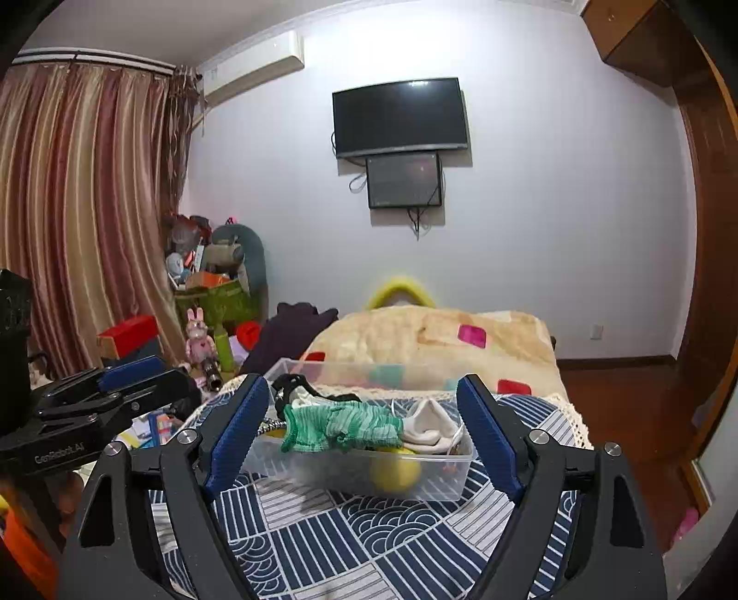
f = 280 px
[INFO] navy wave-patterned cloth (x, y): (x=369, y=545)
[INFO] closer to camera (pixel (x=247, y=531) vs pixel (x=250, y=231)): Pixel (x=247, y=531).
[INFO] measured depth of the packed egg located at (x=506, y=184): No packed egg in view.
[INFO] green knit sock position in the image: (x=342, y=427)
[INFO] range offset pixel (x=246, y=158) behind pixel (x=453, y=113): 48.2 centimeters.
